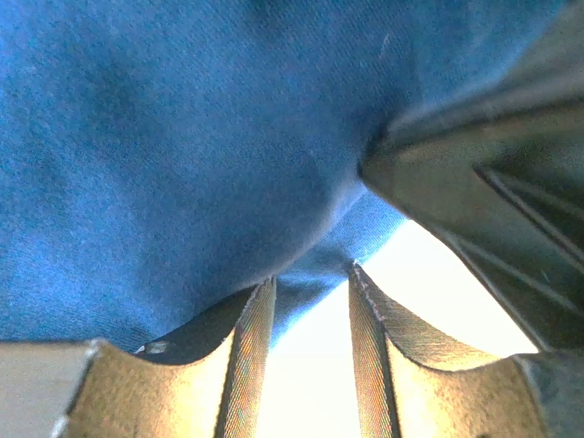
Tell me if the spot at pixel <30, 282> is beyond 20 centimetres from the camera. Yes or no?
no
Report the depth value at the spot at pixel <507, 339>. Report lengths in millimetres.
229
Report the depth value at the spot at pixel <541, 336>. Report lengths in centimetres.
7
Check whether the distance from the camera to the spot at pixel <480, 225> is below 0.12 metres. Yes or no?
yes
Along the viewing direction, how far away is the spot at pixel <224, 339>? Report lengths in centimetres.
8
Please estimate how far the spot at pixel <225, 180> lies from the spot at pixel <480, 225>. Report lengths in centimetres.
6
